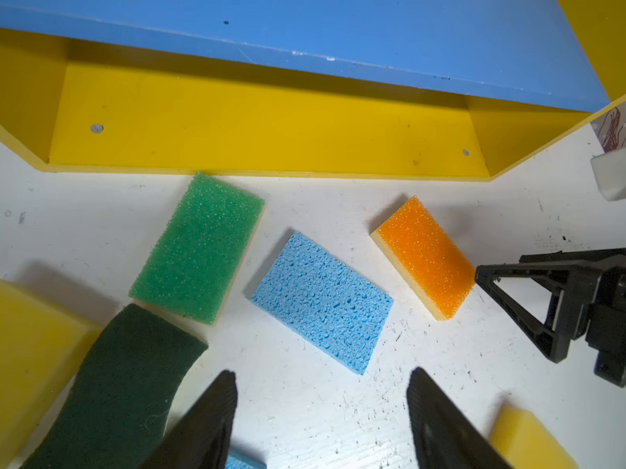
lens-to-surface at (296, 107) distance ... 31.0 centimeters.
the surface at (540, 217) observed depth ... 37.6 centimeters.
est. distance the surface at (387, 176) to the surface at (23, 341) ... 33.8 centimeters.
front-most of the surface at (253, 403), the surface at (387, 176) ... The surface at (253, 403).
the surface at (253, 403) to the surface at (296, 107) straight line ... 28.6 centimeters.
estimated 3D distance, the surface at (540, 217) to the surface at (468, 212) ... 13.0 centimeters.
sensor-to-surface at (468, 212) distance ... 34.5 centimeters.
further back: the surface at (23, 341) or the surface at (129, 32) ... The surface at (23, 341).
